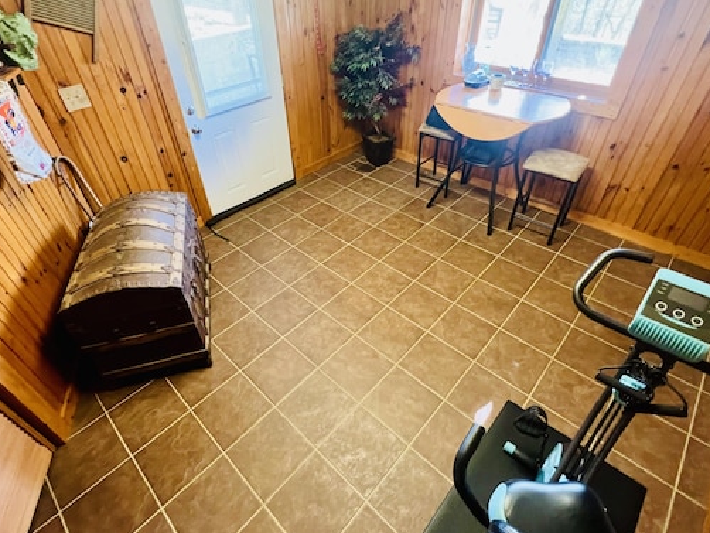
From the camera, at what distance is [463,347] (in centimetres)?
233

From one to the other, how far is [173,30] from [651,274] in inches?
145

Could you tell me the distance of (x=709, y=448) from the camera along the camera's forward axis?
6.19 feet

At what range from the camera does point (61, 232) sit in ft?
6.88

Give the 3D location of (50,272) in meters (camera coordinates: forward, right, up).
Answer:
(1.96, -1.60, -0.03)

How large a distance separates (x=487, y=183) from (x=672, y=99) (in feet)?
4.81

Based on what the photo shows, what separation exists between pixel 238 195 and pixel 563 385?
282cm

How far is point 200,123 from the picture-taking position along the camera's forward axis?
2856 millimetres

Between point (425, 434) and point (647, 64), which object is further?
point (647, 64)

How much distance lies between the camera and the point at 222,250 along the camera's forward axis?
3019mm

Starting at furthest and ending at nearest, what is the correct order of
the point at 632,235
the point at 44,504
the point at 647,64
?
the point at 632,235 → the point at 647,64 → the point at 44,504

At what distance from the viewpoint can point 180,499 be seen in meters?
1.71

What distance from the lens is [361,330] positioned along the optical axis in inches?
95.3

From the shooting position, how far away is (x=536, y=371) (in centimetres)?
220

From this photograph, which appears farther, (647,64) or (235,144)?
(235,144)

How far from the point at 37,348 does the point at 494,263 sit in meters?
2.80

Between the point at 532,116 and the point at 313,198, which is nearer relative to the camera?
the point at 532,116

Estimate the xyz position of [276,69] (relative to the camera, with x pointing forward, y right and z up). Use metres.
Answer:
(3.14, -0.67, 1.68)

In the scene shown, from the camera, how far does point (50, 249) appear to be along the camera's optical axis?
197cm

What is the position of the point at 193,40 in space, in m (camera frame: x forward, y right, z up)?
(2.56, -1.14, 1.59)

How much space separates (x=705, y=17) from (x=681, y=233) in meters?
1.39

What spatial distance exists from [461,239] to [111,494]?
268cm

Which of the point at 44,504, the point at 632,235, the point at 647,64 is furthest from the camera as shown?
the point at 632,235
